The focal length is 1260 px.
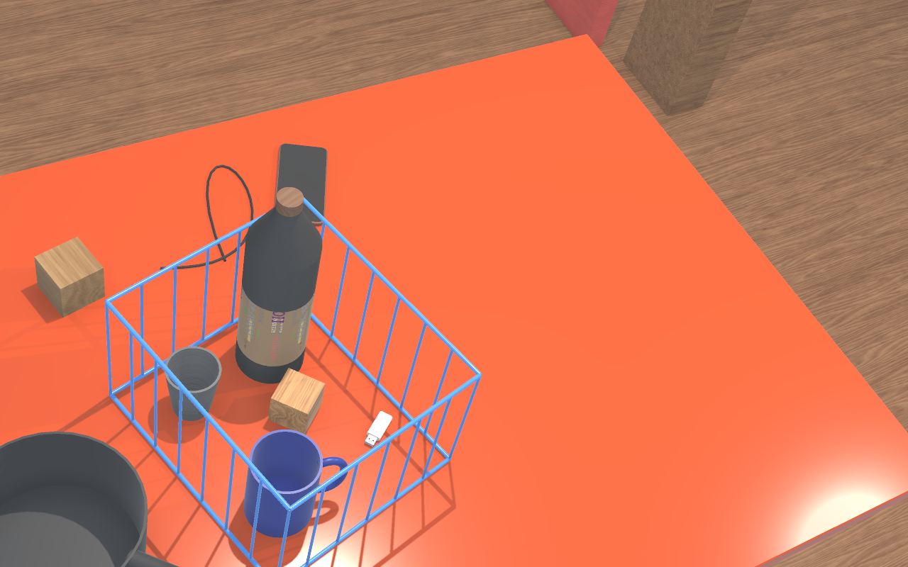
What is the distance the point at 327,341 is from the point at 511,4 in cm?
200.3

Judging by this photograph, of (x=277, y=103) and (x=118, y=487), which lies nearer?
(x=118, y=487)

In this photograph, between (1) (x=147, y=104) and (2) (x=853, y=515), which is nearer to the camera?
(2) (x=853, y=515)

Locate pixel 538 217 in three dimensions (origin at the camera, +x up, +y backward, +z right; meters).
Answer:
(0.097, -1.869, 0.124)

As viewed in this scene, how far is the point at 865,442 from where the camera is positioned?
1728mm

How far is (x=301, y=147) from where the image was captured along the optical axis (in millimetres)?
1854

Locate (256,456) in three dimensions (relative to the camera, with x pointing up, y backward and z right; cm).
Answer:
(-19.9, -145.2, -22.7)

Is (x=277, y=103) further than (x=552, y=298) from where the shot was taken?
Yes

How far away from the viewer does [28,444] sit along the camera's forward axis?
4.540 feet

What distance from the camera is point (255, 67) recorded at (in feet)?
10.23

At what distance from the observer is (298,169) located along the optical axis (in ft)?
5.99

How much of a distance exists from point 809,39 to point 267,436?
103.87 inches

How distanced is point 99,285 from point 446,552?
55.7 cm

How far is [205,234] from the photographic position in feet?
5.69

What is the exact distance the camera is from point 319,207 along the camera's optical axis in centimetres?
179.1

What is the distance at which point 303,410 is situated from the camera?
1.53 m

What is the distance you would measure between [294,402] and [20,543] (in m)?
0.35
